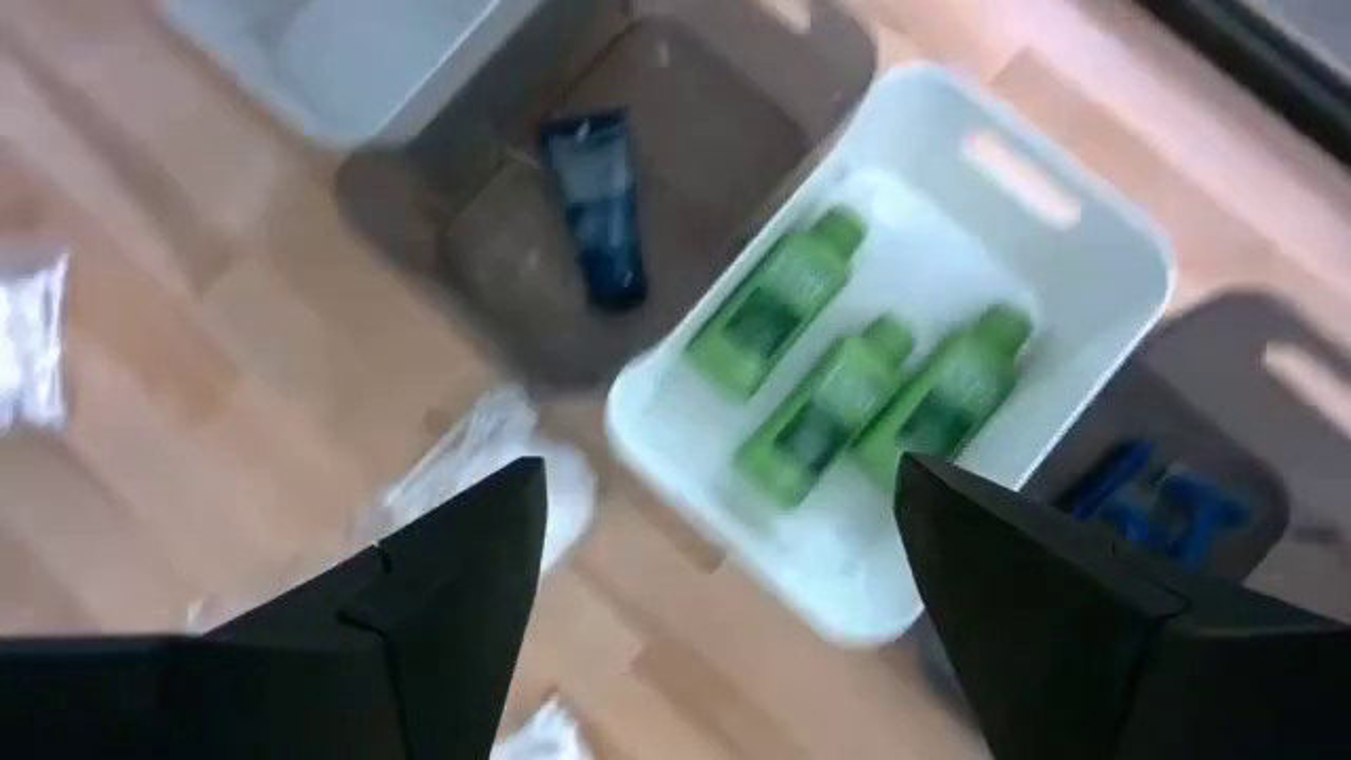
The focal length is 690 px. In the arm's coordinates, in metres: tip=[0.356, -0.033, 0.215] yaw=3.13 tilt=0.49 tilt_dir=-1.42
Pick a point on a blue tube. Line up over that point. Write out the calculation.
Blue tube: at (583, 144)
Where the gripper would land: (735, 472)
Gap right in the image ≈ -0.073 m
Gap up in the image ≈ 0.160 m
Image right, in the arm's axes = (cos(yaw), sin(yaw)) = (cos(3.13), sin(3.13)) = (-1.000, 0.012)
Image up, in the arm's axes = (-sin(yaw), cos(yaw)) = (-0.012, -1.000)
Move = gap right · image right + gap up · image up = -0.073 · (-1.000, 0.012) + 0.160 · (-0.012, -1.000) = (0.071, -0.161) m
Target = tip + move = (0.356, -0.033) + (0.071, -0.161) = (0.427, -0.194) m
Length of the move = √(0.071² + (-0.161)²) = 0.176 m
Already lined up (within 0.02 m)? 0.176 ≥ 0.02, so no
